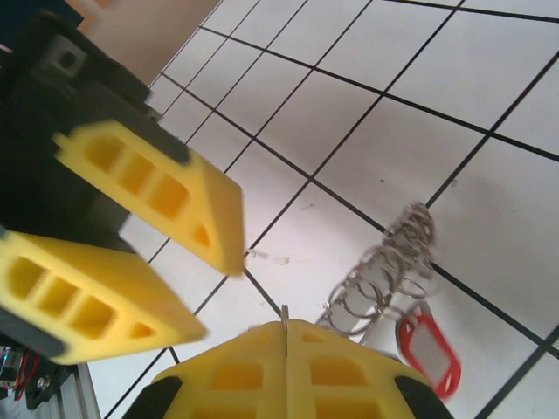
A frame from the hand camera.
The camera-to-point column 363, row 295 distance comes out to 24.3 cm.
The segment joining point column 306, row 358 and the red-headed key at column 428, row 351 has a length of 17.1 cm.
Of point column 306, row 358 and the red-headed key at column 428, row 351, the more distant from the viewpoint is the red-headed key at column 428, row 351.
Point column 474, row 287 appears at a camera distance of 20.9 cm.
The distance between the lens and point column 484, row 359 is 19.2 cm.
